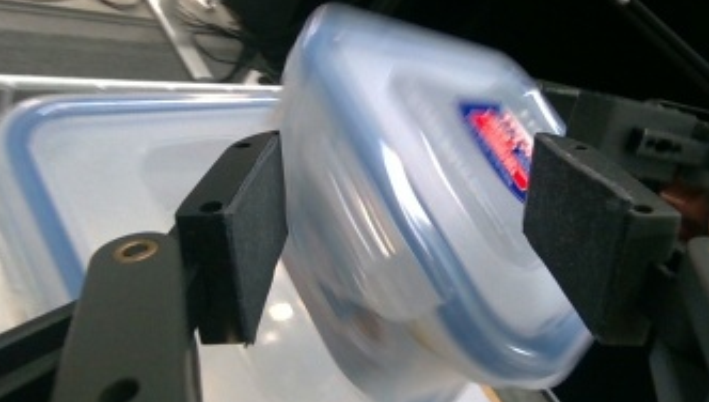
**Question:** Need the farther of point x=438, y=283 and point x=18, y=24 from the camera.
**Answer:** Farther: point x=18, y=24

**Question:** How far away from the viewer does point x=150, y=43 sit in centimeters?
**Answer:** Looks like 165.2 cm.

**Question:** How far away does point x=60, y=129 sit from the point where this was shot in centimeters?
**Answer:** Close to 12.3 cm.

**Question:** Give the depth of point x=581, y=157 relative to the camera. In centimeters, please.
**Answer:** The depth is 9.3 cm.

**Question:** Which sits in front relative to the camera, point x=156, y=159 or point x=208, y=41?
**Answer:** It's point x=156, y=159.

**Question:** Using depth, how far is point x=156, y=159 from point x=150, y=43 in centimeters?
**Answer:** The distance is about 174.7 cm.

